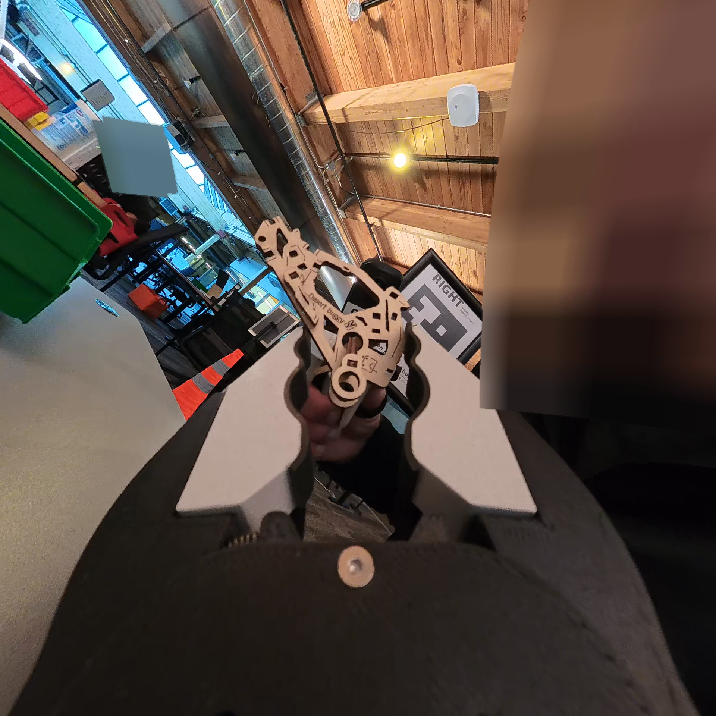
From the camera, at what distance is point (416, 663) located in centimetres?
4.0

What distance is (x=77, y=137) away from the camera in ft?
3.81

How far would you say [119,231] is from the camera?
6.241ft

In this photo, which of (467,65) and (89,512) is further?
(467,65)

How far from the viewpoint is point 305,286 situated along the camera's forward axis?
0.437ft

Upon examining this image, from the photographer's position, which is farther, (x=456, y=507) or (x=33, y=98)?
(x=33, y=98)

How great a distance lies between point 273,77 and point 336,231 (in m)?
1.68

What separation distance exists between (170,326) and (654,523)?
557.3cm

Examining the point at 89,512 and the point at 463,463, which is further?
the point at 89,512

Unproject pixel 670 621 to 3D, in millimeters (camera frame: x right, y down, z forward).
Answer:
(182, 153, 175)

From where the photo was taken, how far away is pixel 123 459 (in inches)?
7.97

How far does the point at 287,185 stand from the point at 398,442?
461.9cm

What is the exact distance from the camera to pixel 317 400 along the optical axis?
24.1cm

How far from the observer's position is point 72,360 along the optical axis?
0.829ft

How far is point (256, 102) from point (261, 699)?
4751 millimetres

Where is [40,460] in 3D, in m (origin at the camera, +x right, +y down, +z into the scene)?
(-0.161, 0.052, 0.152)

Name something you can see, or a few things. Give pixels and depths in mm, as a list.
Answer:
- green bin [38,232]: 176 mm
- small wooden peg [351,345]: 134 mm

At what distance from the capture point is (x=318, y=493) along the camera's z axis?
3554mm
